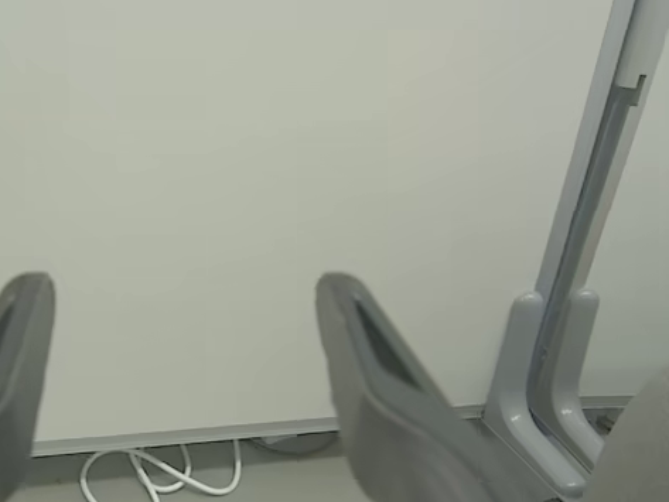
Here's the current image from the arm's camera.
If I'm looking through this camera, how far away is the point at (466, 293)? About 33.8 inches
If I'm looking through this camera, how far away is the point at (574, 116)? About 31.8 inches
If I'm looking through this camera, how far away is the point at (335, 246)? About 30.1 inches
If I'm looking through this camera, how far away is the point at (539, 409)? About 38.2 inches
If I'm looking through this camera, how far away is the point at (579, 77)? About 31.0 inches
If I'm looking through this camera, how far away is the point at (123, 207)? About 25.9 inches
